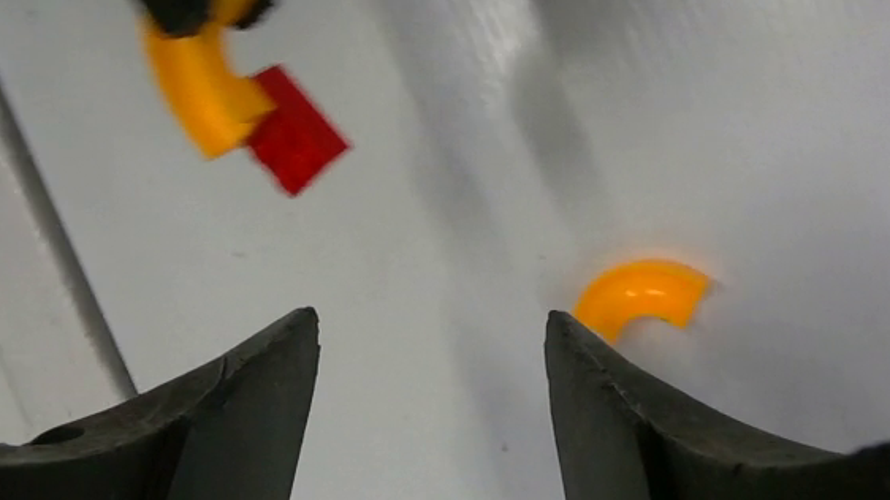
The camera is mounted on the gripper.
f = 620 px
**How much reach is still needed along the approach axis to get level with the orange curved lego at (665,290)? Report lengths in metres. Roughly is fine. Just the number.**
0.03

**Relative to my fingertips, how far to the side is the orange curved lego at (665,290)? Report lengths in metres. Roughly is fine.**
0.07 right

